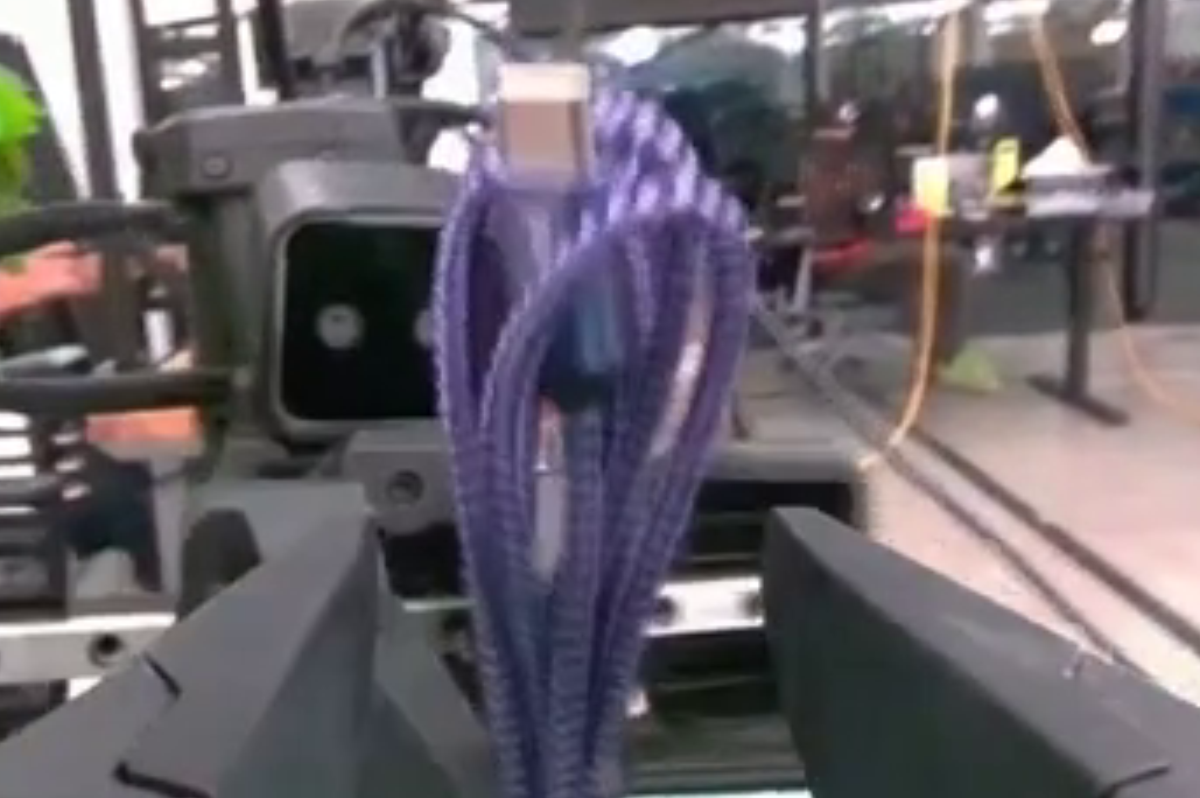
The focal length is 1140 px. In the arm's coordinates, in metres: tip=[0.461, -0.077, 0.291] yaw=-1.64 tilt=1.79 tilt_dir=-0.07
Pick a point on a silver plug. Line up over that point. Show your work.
Silver plug: at (544, 106)
Where the gripper would land: (597, 575)
Offset right in the image: about -0.004 m
Offset up in the image: about 0.001 m
Image right, in the arm's axes = (cos(yaw), sin(yaw)) = (cos(-1.64), sin(-1.64)) = (-0.069, -0.998)
Image up, in the arm's axes = (-sin(yaw), cos(yaw)) = (0.998, -0.069)
Move = offset right * image right + offset up * image up = -0.004 * (-0.069, -0.998) + 0.001 * (0.998, -0.069) = (0.001, 0.004) m
Target = tip + move = (0.461, -0.077) + (0.001, 0.004) = (0.462, -0.073) m
Length of the move = sqrt(0.001^2 + 0.004^2) = 0.004 m
Lined up to begin with (within 0.02 m)? 0.004 < 0.02, so yes
